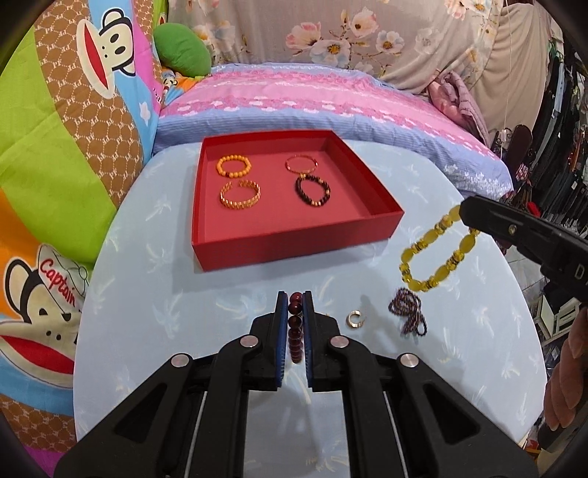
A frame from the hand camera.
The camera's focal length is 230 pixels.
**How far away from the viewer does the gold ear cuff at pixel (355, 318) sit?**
8.6in

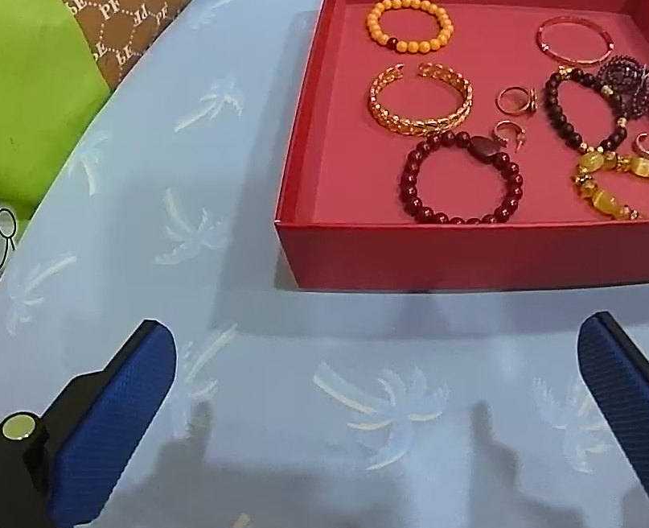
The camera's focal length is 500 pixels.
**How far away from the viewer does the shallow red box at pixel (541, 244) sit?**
6.6in

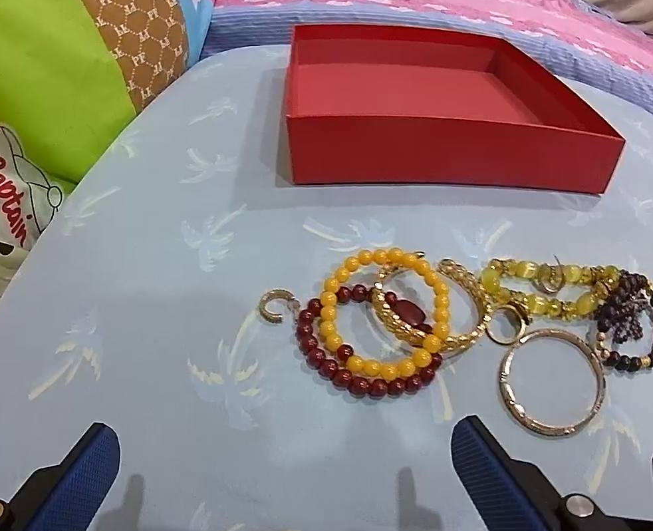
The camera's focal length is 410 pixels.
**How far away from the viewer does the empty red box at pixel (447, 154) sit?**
9.6in

